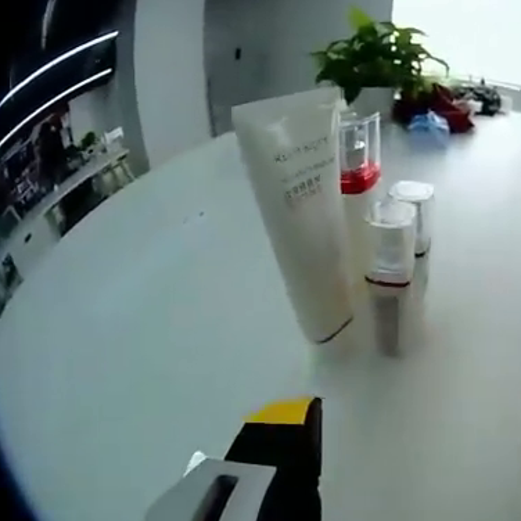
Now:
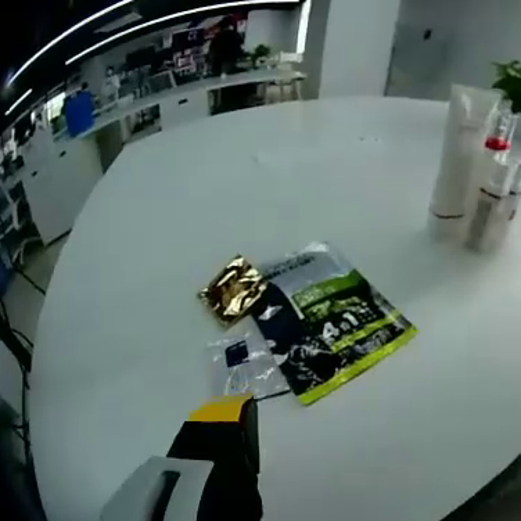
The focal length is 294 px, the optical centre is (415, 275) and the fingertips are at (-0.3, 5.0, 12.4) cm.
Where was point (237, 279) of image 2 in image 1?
out of view
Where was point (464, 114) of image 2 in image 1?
[284, 159]
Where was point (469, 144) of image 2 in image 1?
[317, 217]
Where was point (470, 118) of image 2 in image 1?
[298, 165]
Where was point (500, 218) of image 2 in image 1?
[415, 306]
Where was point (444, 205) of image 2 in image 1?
[319, 327]
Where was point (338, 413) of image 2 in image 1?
out of view
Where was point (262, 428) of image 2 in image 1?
out of view
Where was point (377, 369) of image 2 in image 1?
out of view
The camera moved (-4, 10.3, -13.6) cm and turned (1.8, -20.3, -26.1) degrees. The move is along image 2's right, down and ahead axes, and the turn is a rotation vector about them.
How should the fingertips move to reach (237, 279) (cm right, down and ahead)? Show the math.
Match in image 1: out of view, so can't triangulate
Depth by eye ~ 25.1 cm
Right of the camera ~ -17.6 cm
Down from the camera ~ 0.4 cm
From the fingertips = (right, down, depth) - fingertips = (-17.6, 0.4, 25.1) - (-0.3, 5.0, 12.4) = (-17.3, -4.6, 12.7) cm
Between the fingers? no
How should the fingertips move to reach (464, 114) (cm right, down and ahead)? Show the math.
Match in image 1: (284, 159)
Lens distortion: too large to triangulate
Depth by eye ~ 25.5 cm
Right of the camera ~ 4.8 cm
Down from the camera ~ -15.8 cm
From the fingertips = (right, down, depth) - fingertips = (4.8, -15.8, 25.5) - (-0.3, 5.0, 12.4) = (5.1, -20.8, 13.1) cm
Between the fingers? no
